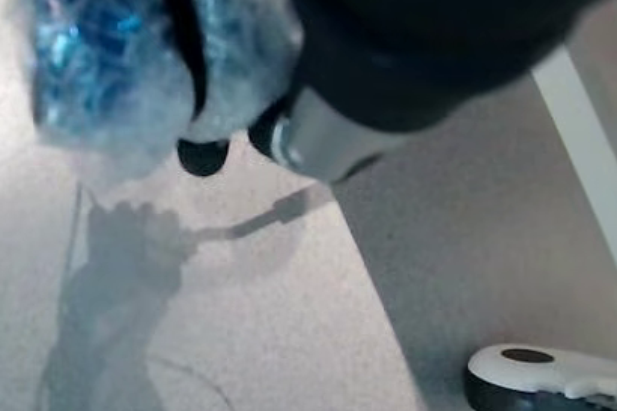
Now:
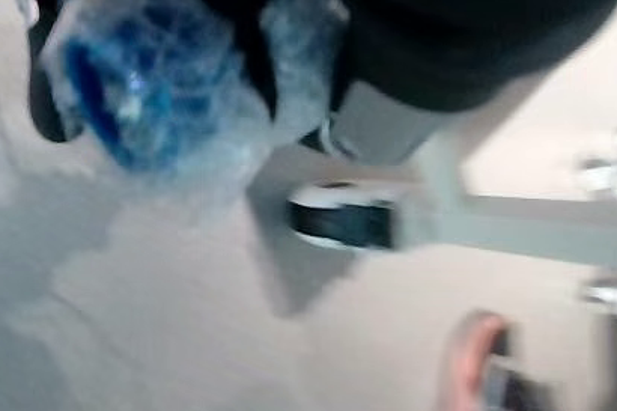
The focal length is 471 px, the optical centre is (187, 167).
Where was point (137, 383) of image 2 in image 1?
out of view
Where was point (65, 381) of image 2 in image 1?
out of view
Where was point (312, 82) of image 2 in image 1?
moved
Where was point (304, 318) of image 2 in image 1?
out of view
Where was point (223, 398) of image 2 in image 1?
out of view
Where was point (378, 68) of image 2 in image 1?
on the gripper
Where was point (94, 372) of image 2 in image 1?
out of view
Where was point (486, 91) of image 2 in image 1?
on the gripper
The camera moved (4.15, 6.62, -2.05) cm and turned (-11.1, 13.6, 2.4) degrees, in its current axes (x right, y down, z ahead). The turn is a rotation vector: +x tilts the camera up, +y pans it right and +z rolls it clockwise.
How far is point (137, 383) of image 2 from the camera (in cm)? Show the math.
In image 1: out of view, so can't triangulate
Estimated depth ≈ 47.5 cm
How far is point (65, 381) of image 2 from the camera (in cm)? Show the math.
In image 1: out of view, so can't triangulate
Estimated depth ≈ 43.9 cm
